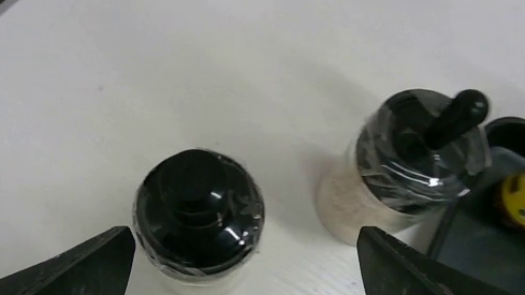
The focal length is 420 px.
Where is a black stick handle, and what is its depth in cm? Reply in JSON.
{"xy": [458, 116], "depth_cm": 17.9}
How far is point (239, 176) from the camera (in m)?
0.186
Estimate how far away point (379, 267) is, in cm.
12.4
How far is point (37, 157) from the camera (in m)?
0.293
